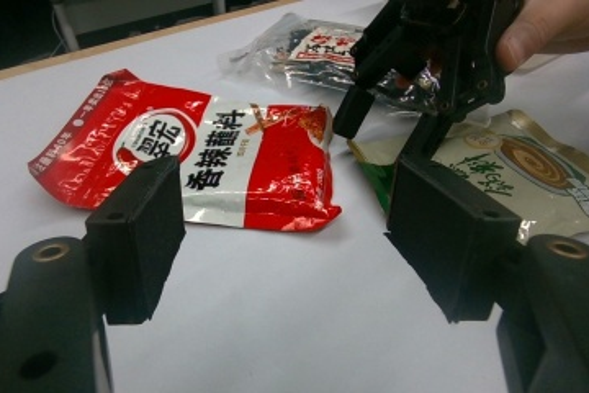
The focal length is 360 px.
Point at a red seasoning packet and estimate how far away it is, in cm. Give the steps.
Position in the image: (249, 148)
Opposite edges: (58, 133), (329, 168)
Size in pixels = √((329 - 58)² + (168 - 133)²) = 273 px
True size ≈ 21.4 cm
Distance from the camera = focal length × true size / size in pixels = 360 × 21.4 / 273 = 28.2 cm
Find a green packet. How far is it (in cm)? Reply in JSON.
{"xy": [540, 176], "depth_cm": 25.9}
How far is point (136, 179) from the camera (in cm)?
9.8
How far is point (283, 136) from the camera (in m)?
0.290
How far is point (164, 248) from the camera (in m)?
0.096
